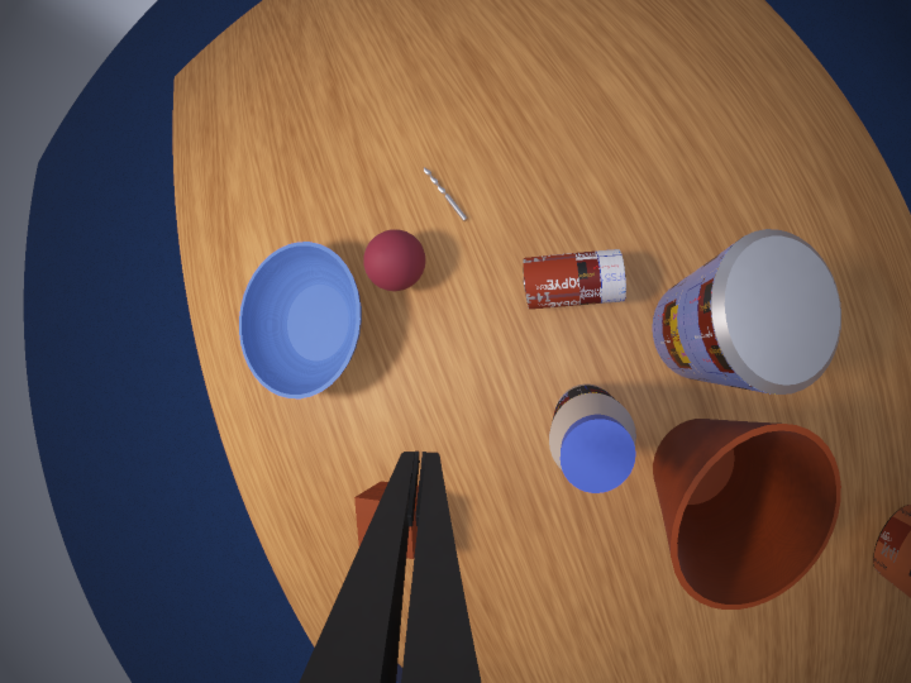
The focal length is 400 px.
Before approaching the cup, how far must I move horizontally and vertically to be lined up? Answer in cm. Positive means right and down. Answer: [+18.6, +9.1]
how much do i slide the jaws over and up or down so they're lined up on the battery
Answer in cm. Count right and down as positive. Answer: [+8.0, -1.8]
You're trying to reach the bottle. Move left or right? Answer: right
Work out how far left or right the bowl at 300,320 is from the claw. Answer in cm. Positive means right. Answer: -11.6
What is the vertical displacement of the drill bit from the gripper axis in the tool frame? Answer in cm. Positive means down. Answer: -5.8
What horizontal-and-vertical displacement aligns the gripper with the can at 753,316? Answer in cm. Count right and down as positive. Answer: [+12.1, -3.6]
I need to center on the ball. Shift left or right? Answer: left
